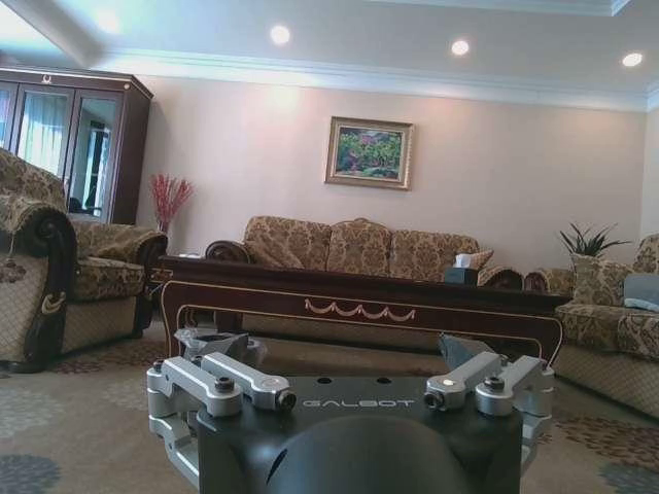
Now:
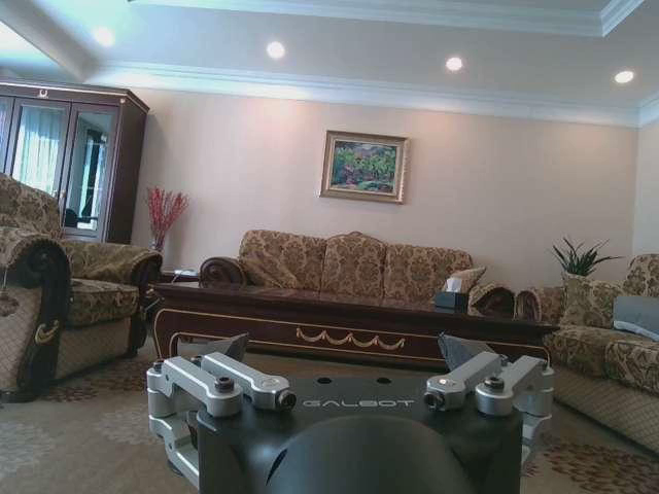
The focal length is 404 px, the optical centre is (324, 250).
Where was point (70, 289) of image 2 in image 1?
[76, 262]
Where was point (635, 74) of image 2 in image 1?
[643, 57]
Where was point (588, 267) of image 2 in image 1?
[596, 252]
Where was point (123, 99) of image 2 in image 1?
[127, 84]
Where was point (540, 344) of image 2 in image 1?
[552, 316]
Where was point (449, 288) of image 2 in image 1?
[458, 264]
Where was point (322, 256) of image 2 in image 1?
[328, 242]
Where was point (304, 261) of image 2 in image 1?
[309, 247]
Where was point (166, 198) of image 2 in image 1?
[170, 184]
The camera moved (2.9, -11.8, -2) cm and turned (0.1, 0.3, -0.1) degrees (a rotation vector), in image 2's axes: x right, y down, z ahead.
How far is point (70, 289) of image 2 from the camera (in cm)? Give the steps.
In image 1: (76, 262)
Lens distortion: small
Without the rotation = (76, 262) rotated by (-0.1, -0.3, 0.1) degrees = (73, 262)
Parallax in y = 262 - 289 = -27 px
Pixels from centre = 262 - 250 = 12 px
Depth = (focal length · move down - pixels from centre · move ahead) / parallax = (404 · (-11.8) - 12 · (-2)) / (-27) = (-4767.2 - (-24)) / (-27) = -4743.2 / (-27) = 175.7 cm
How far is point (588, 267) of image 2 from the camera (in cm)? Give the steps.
In image 1: (596, 252)
Lens distortion: small
Without the rotation = (596, 252) rotated by (-0.1, -0.3, 0.1) degrees = (593, 253)
Parallax in y = 253 - 267 = -14 px
Pixels from centre = 253 - 250 = 3 px
Depth = (focal length · move down - pixels from centre · move ahead) / parallax = (404 · (-11.8) - 3 · (-2)) / (-14) = (-4767.2 - (-6)) / (-14) = -4761.2 / (-14) = 340.1 cm
